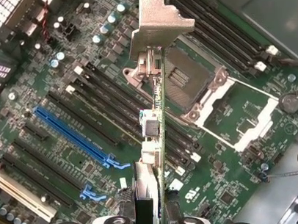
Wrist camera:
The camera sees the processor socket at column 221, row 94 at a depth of 0.304 m.
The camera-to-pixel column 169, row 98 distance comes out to 0.310 m.
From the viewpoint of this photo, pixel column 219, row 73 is 0.312 m away.
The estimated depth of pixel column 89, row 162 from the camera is 0.306 m.
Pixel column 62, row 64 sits 0.301 m from the camera.
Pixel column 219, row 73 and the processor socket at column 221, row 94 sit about 0.024 m from each other.
